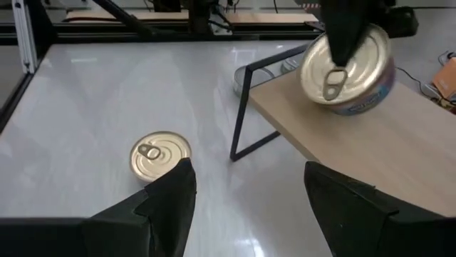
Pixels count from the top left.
**Question:** How far do I shift left or right to line up with the tin seen at (x=348, y=70), in millimeters? Digits only. Use signs: + is right.
**Answer:** +104

**Question:** The tin seen at (x=348, y=70) relative to the end effector axis, up/down, as seen from the wrist camera, in millimeters? Digits only. Use signs: + is up.
**Answer:** +31

**Question:** How far must the jaws travel forward to reach the level of the tin seen at (x=348, y=70), in millimeters? Digits only.
**Answer:** 134

